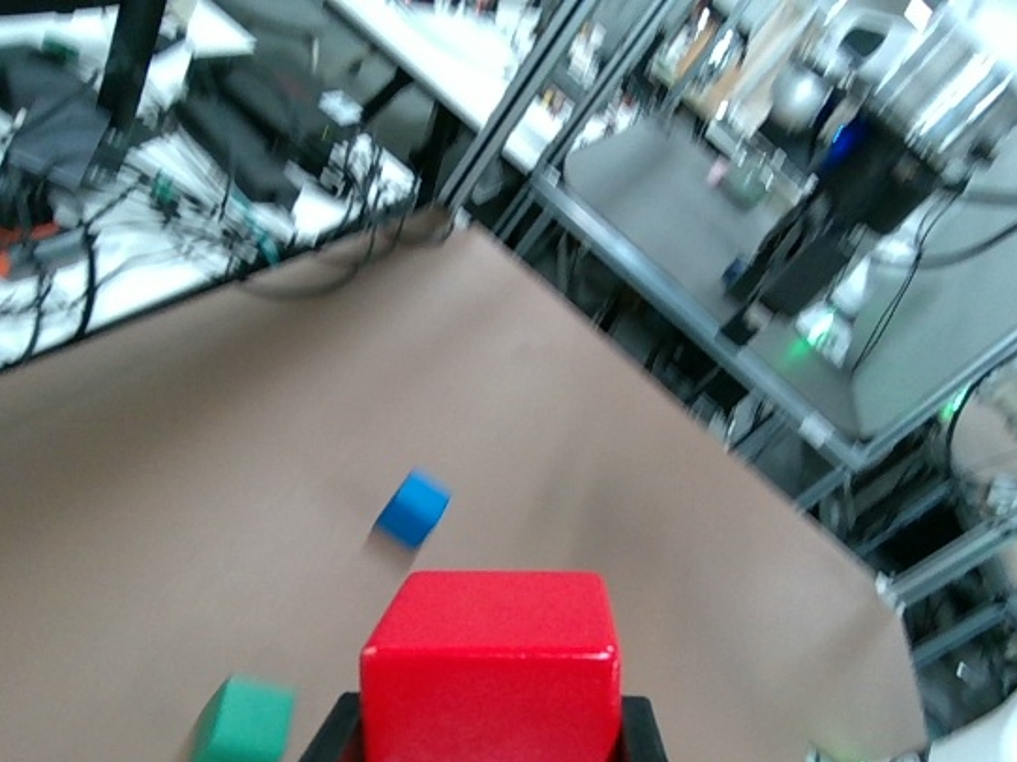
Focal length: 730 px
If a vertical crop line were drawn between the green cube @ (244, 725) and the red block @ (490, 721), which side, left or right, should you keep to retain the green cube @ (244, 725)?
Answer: left
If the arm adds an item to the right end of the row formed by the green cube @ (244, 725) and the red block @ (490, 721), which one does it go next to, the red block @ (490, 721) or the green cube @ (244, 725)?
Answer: the red block
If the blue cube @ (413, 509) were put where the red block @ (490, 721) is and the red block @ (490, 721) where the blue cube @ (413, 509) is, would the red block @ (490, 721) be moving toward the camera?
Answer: no
